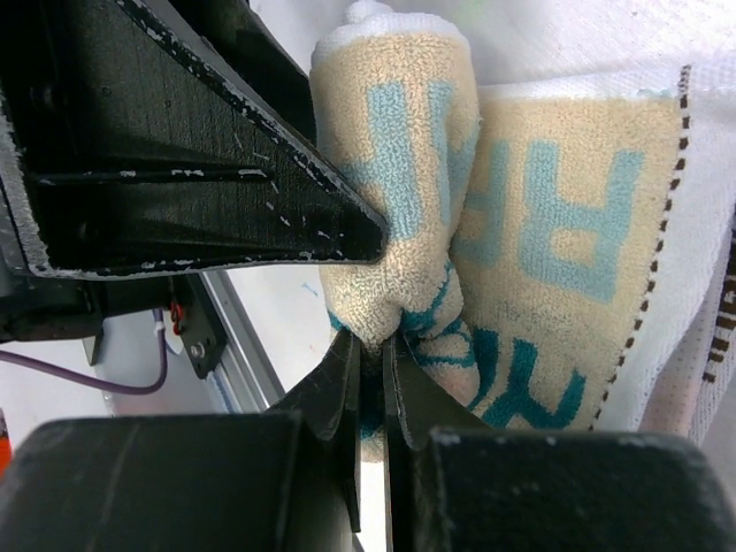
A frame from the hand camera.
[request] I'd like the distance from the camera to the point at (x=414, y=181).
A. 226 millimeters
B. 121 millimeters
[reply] B
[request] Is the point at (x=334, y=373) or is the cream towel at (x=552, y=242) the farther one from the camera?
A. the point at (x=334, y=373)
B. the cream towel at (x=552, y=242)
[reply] B
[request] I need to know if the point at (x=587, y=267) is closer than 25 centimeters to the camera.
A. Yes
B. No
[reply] A
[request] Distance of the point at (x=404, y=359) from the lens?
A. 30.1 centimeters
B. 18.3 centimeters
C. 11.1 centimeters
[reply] C
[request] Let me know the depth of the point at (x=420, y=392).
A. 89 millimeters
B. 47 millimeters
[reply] A
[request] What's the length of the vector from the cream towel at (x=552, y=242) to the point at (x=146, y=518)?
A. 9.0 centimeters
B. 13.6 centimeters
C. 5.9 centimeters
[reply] B
